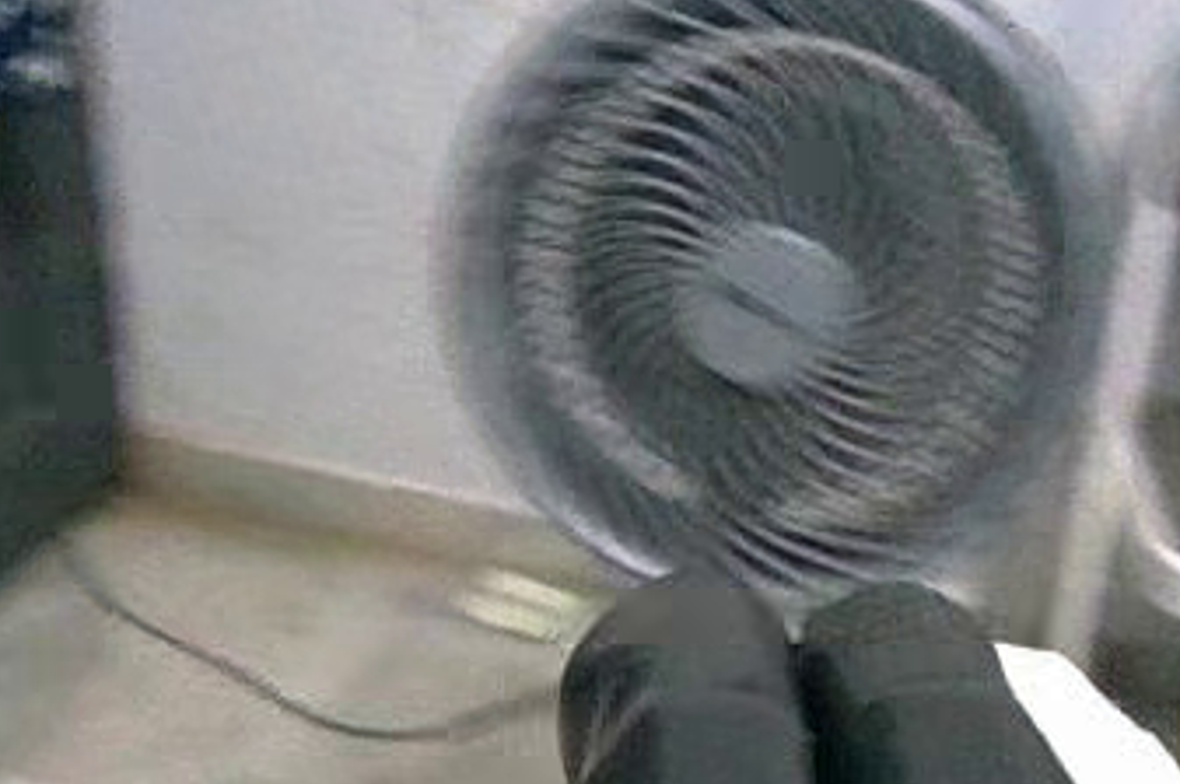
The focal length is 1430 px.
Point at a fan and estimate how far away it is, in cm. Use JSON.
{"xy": [786, 211], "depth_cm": 53.0}
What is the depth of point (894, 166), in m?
0.523
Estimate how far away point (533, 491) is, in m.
0.580
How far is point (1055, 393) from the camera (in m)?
0.531
